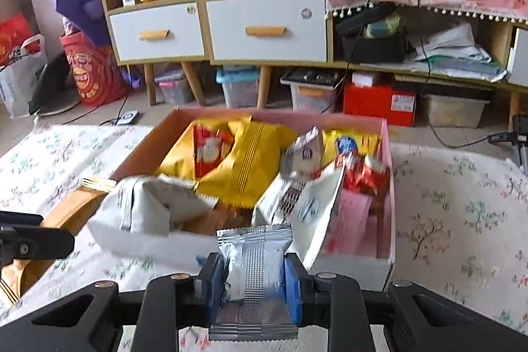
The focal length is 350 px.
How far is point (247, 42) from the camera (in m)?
1.010
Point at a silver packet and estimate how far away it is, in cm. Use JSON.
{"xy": [254, 312], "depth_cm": 11.6}
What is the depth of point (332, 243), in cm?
24.8
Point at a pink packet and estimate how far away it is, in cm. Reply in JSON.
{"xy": [346, 231], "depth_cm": 25.5}
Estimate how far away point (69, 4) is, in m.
1.070
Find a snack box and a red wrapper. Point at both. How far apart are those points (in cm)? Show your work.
Snack box: at (179, 250), depth ≈ 25.6 cm
Red wrapper: at (212, 147), depth ≈ 30.8 cm
Offset across the image ≈ 8.5 cm
Depth offset = 30.8 - 25.6 = 5.2 cm
Straight-line distance = √(offset across the image² + depth offset²) = √(8.5² + 5.2²) = 10.0 cm
